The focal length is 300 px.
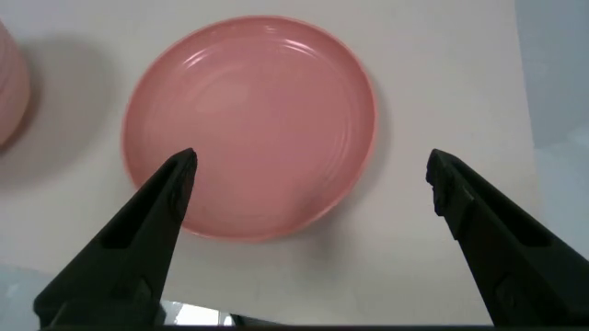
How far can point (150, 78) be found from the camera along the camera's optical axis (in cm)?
22.7

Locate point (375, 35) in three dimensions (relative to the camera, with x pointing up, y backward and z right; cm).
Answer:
(10.4, -23.6, 6.8)

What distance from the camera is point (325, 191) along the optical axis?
194 mm

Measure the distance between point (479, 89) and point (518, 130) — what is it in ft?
0.125

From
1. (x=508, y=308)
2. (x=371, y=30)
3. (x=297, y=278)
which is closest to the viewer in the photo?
(x=508, y=308)

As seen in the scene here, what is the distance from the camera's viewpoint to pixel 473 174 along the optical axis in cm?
10.3

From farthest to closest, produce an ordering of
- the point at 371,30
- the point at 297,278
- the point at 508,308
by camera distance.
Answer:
the point at 371,30 > the point at 297,278 > the point at 508,308

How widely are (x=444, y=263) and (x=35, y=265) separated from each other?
0.259 meters

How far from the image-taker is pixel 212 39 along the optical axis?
0.244m

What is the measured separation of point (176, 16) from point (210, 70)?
73 millimetres

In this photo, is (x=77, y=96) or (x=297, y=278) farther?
(x=77, y=96)

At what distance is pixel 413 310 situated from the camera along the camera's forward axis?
0.544 ft

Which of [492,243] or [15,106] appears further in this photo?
[15,106]

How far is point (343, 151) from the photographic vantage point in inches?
8.01

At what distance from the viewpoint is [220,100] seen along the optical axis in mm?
227

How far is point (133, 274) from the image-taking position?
0.073 meters

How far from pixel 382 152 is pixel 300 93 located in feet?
0.243

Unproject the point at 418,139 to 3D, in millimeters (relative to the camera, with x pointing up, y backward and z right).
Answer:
(18, -202, 86)

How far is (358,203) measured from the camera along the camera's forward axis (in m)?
0.190

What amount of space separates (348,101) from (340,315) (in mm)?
141

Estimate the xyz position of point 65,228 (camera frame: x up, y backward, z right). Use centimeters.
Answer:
(-4.3, -20.3, -15.4)

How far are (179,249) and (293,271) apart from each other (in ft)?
0.242

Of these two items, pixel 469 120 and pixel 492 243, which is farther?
pixel 469 120
